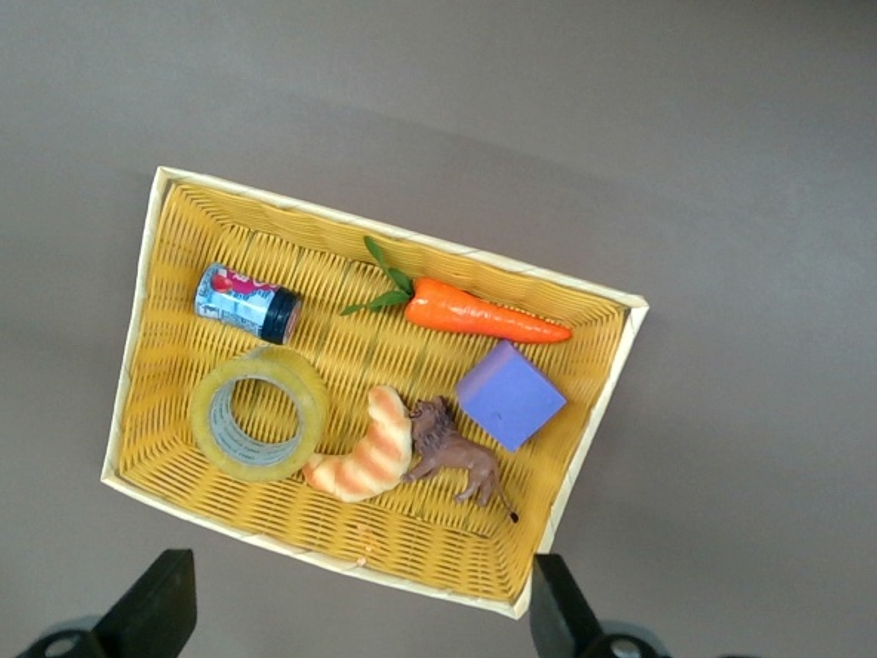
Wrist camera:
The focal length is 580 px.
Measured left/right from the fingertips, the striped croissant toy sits 0.028 metres left.
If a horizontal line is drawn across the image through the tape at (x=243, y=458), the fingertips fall below it.
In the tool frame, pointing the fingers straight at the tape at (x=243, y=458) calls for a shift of 0.128 metres left and 0.067 metres down.
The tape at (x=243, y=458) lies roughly 0.362 metres from the fingertips.
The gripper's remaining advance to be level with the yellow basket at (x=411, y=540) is 0.347 metres.
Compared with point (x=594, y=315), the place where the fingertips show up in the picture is lower.
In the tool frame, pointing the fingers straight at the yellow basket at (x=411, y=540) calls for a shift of 0.018 metres right and 0.148 metres down.
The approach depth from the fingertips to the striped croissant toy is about 0.333 metres.
